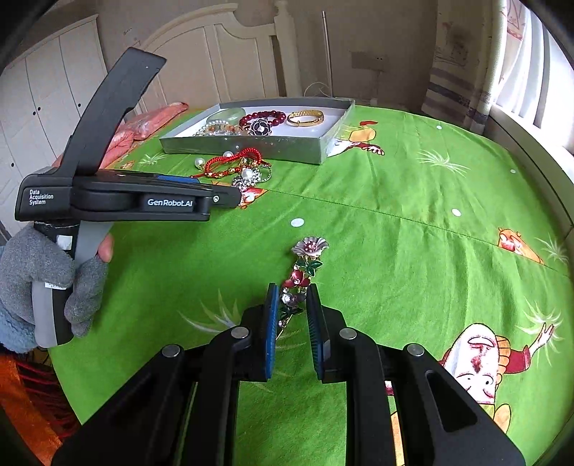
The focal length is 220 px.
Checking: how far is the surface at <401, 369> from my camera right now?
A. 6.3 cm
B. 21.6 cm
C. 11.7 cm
A
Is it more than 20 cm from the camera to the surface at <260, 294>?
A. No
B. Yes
A
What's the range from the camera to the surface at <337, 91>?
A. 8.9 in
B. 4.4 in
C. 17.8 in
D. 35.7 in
D
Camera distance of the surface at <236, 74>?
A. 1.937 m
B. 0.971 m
B
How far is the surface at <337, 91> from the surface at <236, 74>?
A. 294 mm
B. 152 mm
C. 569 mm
C
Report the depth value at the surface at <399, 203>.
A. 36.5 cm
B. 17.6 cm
B
